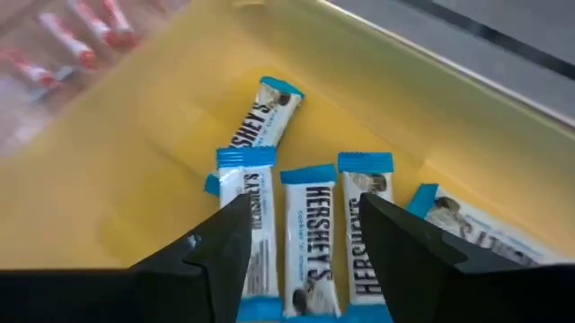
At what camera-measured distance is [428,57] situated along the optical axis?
0.141m

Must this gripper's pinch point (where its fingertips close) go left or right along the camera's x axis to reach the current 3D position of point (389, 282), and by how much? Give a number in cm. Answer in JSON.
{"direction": "right", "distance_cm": 2.0}

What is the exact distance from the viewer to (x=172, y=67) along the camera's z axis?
227 millimetres

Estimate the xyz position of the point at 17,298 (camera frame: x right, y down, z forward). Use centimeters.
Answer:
(-3.3, 1.7, 3.5)

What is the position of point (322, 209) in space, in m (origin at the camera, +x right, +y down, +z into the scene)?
(0.021, 0.029, 0.168)

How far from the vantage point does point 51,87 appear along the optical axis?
0.228 meters

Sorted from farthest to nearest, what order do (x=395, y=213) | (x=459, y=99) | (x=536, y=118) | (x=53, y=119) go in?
(x=53, y=119), (x=459, y=99), (x=536, y=118), (x=395, y=213)

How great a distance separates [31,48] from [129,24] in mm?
86

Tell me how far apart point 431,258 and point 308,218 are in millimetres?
104

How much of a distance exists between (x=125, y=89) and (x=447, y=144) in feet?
0.755

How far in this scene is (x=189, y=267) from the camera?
57 millimetres

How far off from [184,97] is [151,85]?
0.101 ft

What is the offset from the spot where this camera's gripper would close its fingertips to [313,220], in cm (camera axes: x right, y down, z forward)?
(0.5, 1.6, 5.7)

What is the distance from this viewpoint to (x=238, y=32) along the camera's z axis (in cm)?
23.3

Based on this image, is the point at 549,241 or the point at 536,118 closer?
the point at 536,118

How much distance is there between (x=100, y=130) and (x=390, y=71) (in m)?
0.201

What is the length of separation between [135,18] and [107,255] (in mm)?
193

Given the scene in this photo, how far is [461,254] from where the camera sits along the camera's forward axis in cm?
6.2

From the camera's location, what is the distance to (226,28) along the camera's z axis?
0.237 m

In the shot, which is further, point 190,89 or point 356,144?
point 190,89

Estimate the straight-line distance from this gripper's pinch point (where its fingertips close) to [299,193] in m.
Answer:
0.064

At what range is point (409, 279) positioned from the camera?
0.242 feet

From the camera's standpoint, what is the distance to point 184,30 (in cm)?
24.1

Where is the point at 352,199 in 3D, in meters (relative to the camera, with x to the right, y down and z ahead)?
(0.039, 0.024, 0.170)

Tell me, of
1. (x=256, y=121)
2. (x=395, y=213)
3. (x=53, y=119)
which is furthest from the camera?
(x=53, y=119)

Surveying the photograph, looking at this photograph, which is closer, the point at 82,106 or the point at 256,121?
the point at 256,121

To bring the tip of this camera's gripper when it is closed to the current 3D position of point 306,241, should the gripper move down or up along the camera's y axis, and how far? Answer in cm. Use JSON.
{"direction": "down", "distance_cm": 2.7}
